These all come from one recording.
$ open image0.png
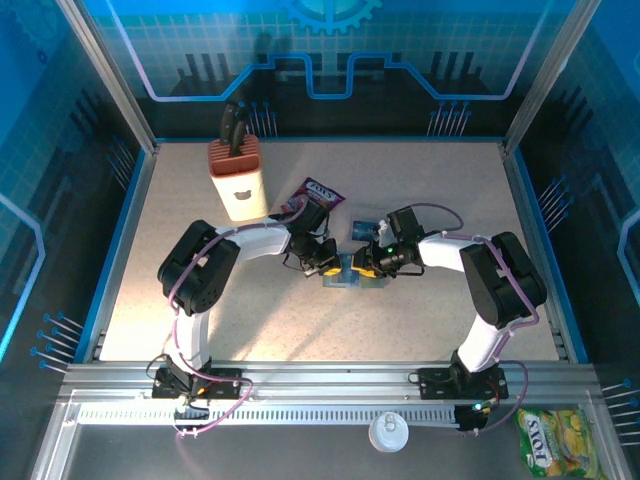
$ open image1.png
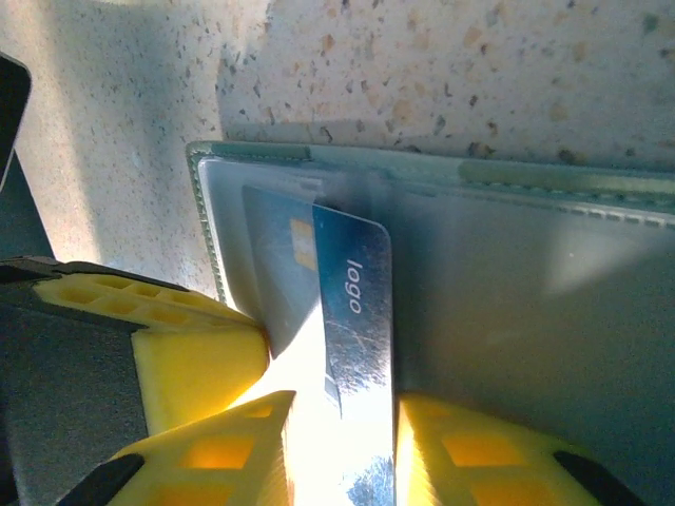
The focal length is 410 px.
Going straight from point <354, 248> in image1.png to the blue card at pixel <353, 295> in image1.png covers 1.1 cm.
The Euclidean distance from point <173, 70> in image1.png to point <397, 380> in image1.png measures 12.7 cm.
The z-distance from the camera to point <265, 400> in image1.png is 8.3 cm.
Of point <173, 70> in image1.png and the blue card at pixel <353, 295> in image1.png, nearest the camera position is the blue card at pixel <353, 295> in image1.png.
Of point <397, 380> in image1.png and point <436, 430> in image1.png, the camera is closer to point <436, 430> in image1.png.
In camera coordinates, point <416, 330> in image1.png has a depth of 9.0 cm.
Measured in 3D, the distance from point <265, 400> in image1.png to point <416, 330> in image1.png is 3.5 cm.
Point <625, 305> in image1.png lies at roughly 6.1 cm from the camera.
